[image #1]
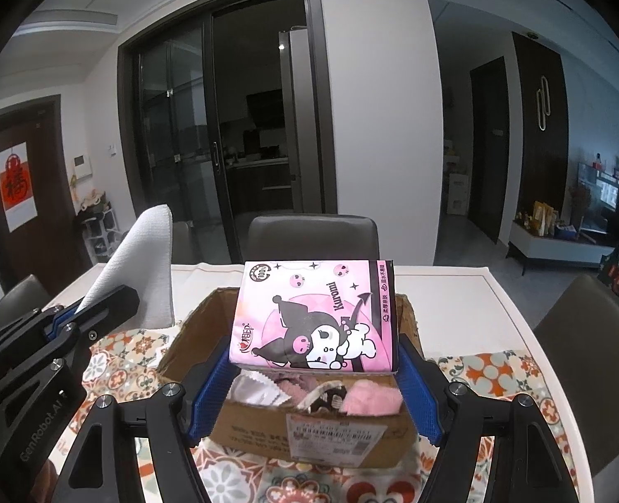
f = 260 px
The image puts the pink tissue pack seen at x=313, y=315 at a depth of 0.098 m.
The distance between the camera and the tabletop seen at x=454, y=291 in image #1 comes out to 0.492 m.
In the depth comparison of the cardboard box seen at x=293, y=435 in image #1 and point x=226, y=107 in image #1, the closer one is the cardboard box seen at x=293, y=435 in image #1.
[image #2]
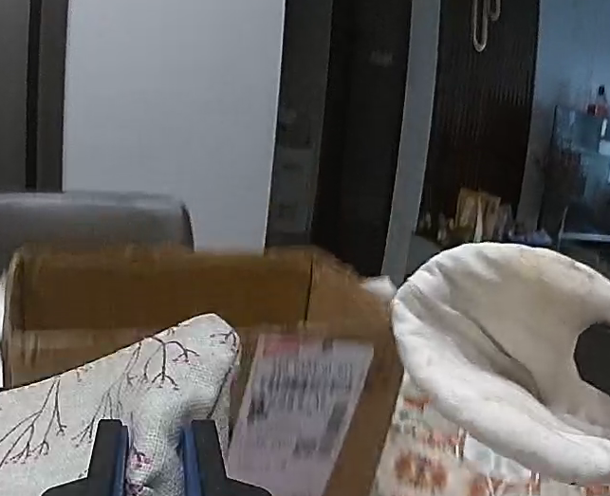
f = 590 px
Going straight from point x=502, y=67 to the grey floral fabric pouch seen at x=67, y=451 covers 3.031 m.
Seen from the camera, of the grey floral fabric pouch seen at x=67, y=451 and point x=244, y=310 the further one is point x=244, y=310.
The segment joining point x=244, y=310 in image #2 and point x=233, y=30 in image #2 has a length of 1.240 m.
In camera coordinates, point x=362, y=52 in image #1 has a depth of 0.998 m.
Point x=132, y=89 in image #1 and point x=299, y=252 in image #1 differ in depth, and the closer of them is point x=299, y=252 in image #1.
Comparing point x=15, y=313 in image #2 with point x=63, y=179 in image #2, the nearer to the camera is point x=15, y=313 in image #2.
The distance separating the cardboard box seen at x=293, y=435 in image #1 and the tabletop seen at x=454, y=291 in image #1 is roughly 0.467 m.
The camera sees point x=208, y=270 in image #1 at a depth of 0.681 m.
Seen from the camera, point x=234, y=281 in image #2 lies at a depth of 0.439 m.
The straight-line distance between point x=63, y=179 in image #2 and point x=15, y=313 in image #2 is 1.223 m.
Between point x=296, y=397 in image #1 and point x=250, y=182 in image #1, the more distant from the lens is point x=250, y=182 in image #1.
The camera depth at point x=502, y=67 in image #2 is 2.776 m.
